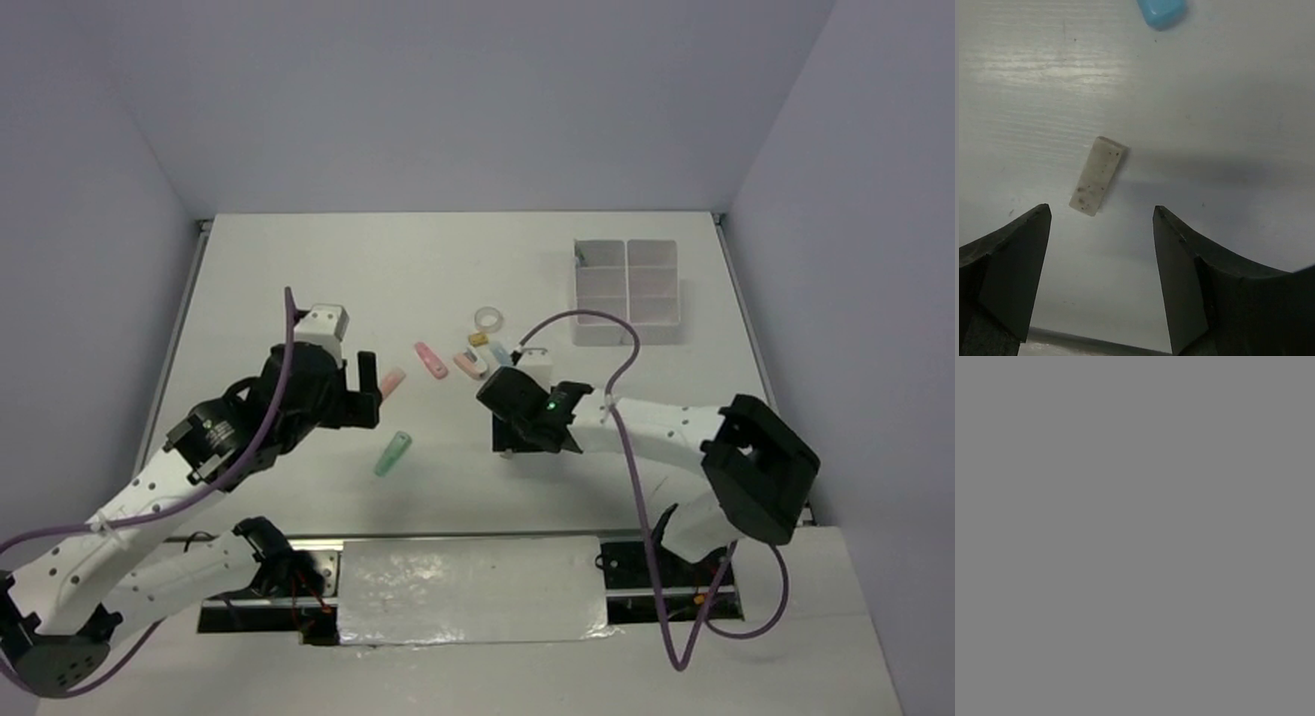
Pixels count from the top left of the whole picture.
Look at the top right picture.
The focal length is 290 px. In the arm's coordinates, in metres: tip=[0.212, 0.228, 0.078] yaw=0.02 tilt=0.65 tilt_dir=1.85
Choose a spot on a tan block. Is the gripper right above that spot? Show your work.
Tan block: at (1098, 176)
Spot straight below the gripper: (1120, 182)
Gap right in the picture ≈ -0.014 m
Gap up in the picture ≈ 0.005 m
Picture right, in the arm's axes = (cos(yaw), sin(yaw)) = (cos(0.02), sin(0.02)) = (1.000, 0.020)
Picture up, in the arm's axes = (-sin(yaw), cos(yaw)) = (-0.020, 1.000)
Move = gap right × picture right + gap up × picture up = -0.014 × (1.000, 0.020) + 0.005 × (-0.020, 1.000) = (-0.014, 0.005) m
Goal = tip + move = (0.212, 0.228) + (-0.014, 0.005) = (0.198, 0.233) m
Distance to move = √((-0.014)² + 0.005²) = 0.015 m
Lined up (within 0.02 m)? 0.015 < 0.02, so yes
